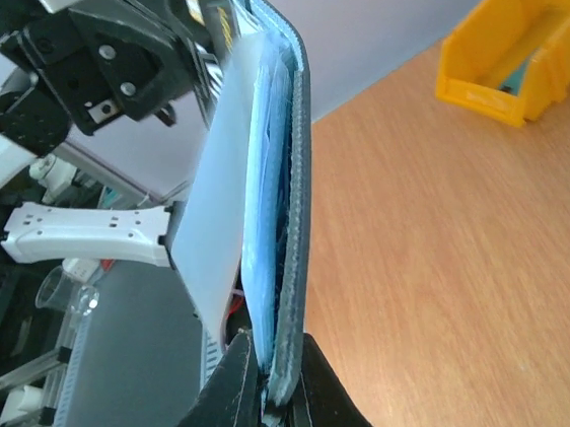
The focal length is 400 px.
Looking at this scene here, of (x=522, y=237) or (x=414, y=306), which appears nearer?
(x=522, y=237)

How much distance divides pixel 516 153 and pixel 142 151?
0.636 meters

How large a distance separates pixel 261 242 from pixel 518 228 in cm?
37.7

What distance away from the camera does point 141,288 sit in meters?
0.743

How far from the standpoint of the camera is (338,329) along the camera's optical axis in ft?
1.476

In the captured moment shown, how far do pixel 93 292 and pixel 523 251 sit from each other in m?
0.794

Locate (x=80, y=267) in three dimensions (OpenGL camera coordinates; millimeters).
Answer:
(-454, -119, -867)

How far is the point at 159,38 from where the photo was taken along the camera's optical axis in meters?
0.169

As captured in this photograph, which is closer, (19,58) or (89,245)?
(19,58)

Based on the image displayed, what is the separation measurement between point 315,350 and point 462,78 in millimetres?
498

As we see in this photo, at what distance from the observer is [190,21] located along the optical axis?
0.163 m

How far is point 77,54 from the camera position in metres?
0.213

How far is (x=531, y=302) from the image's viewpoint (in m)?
0.347

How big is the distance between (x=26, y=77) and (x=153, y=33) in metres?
0.196

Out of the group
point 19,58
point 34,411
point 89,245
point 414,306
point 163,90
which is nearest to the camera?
point 163,90

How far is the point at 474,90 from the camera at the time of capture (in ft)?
1.464

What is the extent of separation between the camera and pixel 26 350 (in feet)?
9.380

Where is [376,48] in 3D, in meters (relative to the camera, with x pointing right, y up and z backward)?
(0.152, 0.274, -0.664)

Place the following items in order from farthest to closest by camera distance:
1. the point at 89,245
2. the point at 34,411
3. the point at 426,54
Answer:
the point at 34,411 → the point at 426,54 → the point at 89,245

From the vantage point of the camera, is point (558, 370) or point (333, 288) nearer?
point (558, 370)

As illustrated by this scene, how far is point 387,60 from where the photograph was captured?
0.682 meters

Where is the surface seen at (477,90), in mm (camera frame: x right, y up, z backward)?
(211, 135, -442)

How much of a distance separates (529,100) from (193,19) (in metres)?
0.368
